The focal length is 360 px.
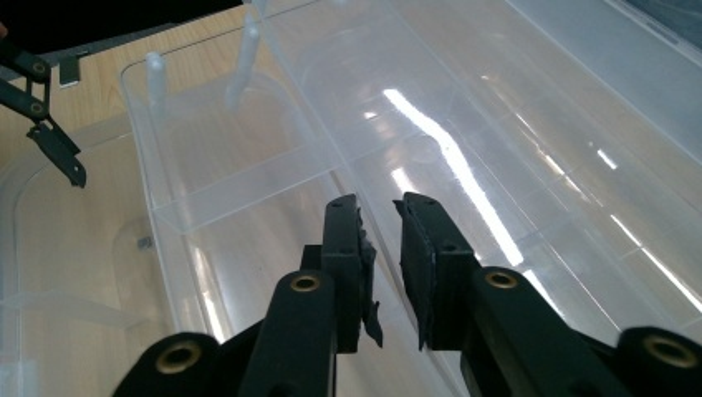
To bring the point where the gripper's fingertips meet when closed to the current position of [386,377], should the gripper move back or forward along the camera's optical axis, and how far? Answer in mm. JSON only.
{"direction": "forward", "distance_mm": 139}

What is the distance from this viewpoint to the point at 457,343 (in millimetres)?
79

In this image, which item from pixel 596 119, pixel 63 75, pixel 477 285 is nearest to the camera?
pixel 477 285

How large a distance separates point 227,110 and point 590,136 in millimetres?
366

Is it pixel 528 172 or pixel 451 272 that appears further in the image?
pixel 528 172

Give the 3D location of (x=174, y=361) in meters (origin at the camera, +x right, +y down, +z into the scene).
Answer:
(-0.027, 0.025, 0.056)

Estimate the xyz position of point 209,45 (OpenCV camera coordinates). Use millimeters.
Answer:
(-172, -187, 437)

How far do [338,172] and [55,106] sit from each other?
33.0 cm

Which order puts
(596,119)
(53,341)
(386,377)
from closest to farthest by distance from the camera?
1. (386,377)
2. (53,341)
3. (596,119)

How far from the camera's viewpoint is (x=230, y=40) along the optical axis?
1.441 ft

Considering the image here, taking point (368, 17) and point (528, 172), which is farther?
point (368, 17)

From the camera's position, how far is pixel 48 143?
0.21 meters

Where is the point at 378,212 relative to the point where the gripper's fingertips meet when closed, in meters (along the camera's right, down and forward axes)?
(0.016, 0.006, 0.203)

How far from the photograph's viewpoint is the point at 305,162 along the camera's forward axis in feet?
1.13

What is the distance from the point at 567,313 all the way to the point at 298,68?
353mm

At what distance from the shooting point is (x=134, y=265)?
0.988 feet

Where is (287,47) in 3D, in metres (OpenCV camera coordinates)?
(-0.075, -0.181, 0.429)

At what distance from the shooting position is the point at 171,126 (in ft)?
1.23

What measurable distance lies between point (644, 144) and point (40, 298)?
550 millimetres

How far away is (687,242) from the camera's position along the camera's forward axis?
28.9 centimetres

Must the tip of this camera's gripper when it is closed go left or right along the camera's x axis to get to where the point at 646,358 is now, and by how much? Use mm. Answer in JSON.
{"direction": "right", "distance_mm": 35}

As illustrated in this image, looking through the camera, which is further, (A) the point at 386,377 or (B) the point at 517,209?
(B) the point at 517,209

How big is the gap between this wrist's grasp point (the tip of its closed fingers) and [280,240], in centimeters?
20.7

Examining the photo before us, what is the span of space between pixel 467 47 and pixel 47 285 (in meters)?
0.48

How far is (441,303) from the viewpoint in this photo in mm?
77

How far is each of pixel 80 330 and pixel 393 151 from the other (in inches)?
11.82

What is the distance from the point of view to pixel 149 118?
0.38 meters
